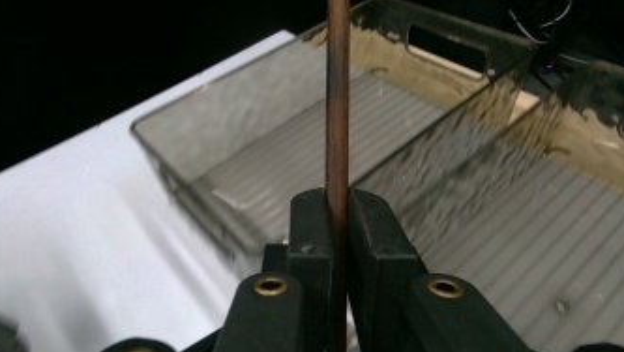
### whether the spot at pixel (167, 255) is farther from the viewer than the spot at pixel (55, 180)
No.

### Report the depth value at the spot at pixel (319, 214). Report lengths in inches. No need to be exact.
Estimated at 3 inches.

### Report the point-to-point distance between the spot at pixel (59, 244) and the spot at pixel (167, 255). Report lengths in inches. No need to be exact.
Best guess: 4 inches.

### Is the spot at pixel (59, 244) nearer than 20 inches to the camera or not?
Yes.

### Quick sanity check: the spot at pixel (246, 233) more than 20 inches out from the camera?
No.

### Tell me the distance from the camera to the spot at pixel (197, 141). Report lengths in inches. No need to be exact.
13 inches.

